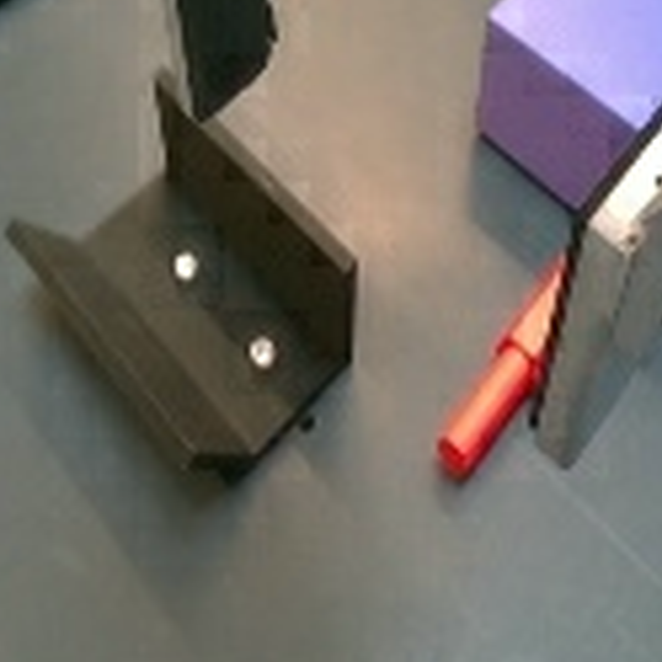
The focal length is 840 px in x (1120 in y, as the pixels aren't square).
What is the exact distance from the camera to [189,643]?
30.0 centimetres

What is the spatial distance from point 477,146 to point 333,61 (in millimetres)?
87

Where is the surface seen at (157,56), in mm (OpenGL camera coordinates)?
(-93, 110, -453)

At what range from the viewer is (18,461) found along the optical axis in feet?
1.10

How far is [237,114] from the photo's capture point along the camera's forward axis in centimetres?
43.1

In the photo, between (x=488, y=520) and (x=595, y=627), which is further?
(x=488, y=520)

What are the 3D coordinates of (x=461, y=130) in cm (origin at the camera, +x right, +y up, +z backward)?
(6.6, 7.5, -42.5)

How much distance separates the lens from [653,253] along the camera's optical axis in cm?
10.6

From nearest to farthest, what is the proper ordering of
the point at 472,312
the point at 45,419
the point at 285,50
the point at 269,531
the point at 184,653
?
the point at 184,653 < the point at 269,531 < the point at 45,419 < the point at 472,312 < the point at 285,50

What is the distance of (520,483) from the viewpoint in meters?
0.33

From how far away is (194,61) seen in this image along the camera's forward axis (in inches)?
6.73

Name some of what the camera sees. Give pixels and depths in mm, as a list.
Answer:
- board (621, 45): 372 mm
- red peg (493, 381): 333 mm
- fixture (189, 301): 365 mm

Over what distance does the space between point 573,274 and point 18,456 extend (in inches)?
10.94

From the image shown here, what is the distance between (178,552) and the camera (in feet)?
1.04

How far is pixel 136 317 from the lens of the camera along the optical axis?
355mm

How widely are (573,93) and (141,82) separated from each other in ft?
0.72

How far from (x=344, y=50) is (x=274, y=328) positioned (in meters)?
0.15

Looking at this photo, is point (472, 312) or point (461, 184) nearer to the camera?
point (472, 312)
